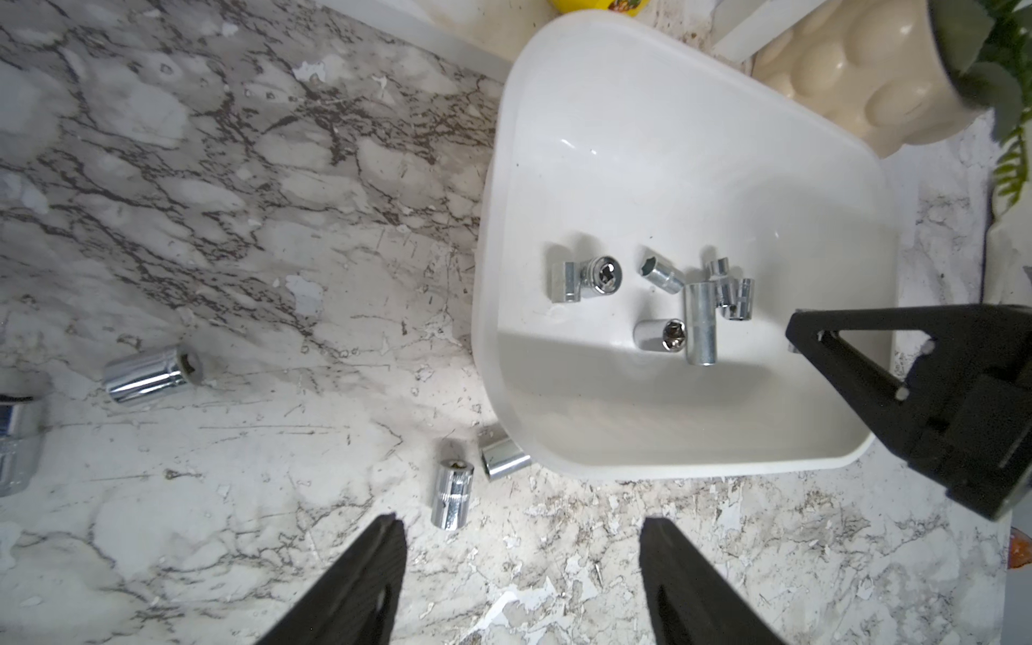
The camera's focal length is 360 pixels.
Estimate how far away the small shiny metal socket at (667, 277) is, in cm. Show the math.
Physical size ~ 2.9 cm
Opposite edges: (643, 263), (683, 287)
Apparent size = sqrt((683 - 643)**2 + (287 - 263)**2) = 47 px
Distance from the camera = focal length * physical size / apparent size = 360 * 2.9 / 47 = 22.2 cm
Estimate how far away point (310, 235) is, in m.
0.157
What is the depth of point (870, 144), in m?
0.201
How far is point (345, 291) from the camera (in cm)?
16.3
